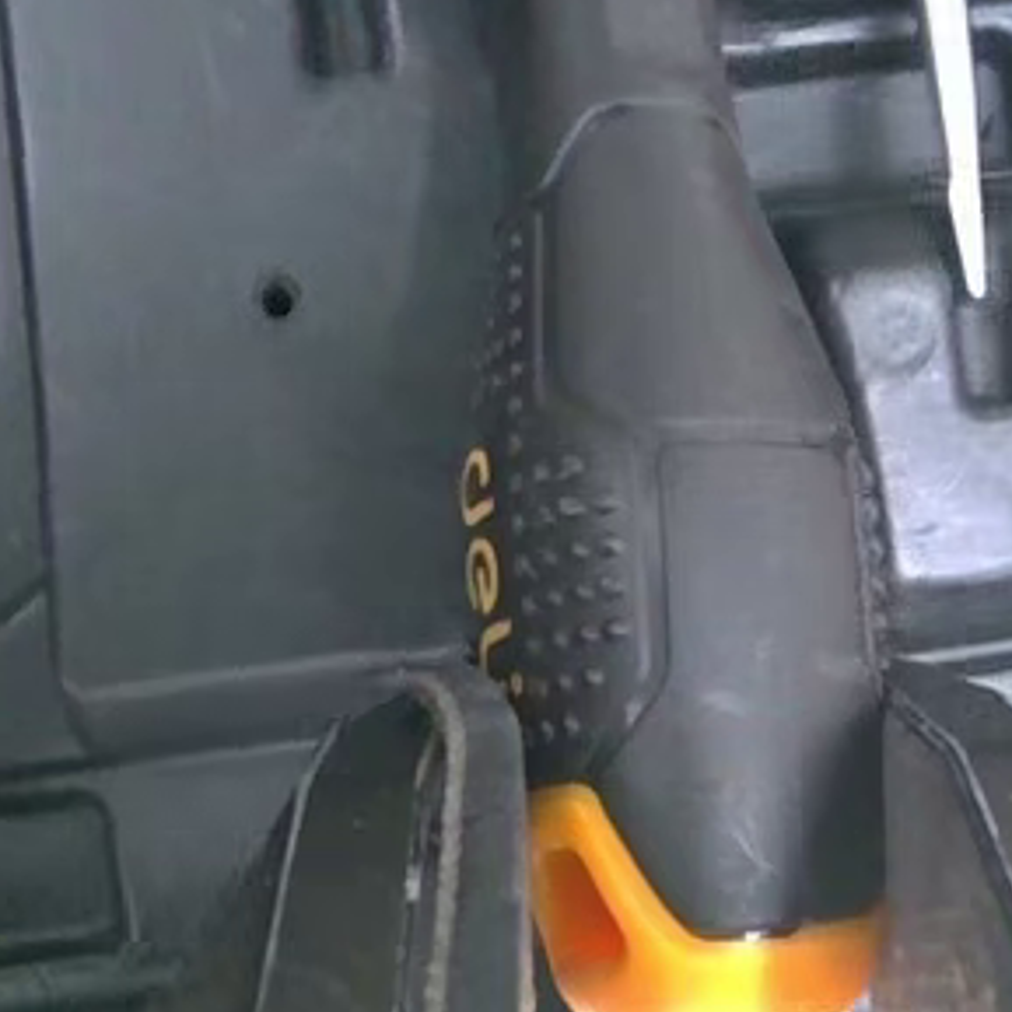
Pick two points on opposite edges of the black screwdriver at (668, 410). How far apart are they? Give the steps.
Physical size ≈ 2.4 cm
Opposite edges: (482, 431), (841, 392)
Size in pixels = √((841 − 482)² + (431 − 392)²) = 361 px
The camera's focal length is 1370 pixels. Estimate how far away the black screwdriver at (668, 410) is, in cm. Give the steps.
Distance = focal length × physical size ÷ size in pixels = 1370 × 2.4 ÷ 361 = 9.1 cm
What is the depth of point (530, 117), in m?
0.10
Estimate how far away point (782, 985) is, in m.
0.08
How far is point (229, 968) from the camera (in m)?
0.07
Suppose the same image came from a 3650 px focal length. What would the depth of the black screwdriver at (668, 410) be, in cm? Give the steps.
Distance = focal length × physical size ÷ size in pixels = 3650 × 2.4 ÷ 361 = 24.3 cm
